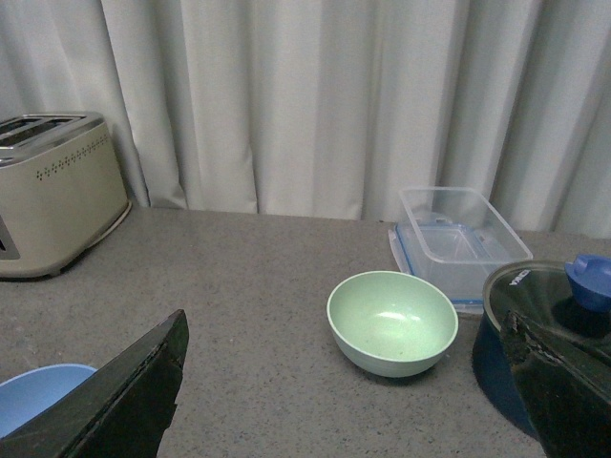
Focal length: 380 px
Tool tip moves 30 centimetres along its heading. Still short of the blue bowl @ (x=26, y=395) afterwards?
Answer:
no
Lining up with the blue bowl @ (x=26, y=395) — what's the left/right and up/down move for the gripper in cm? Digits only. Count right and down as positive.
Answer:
(-25.0, 21.4)
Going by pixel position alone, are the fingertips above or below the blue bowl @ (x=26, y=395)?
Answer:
above
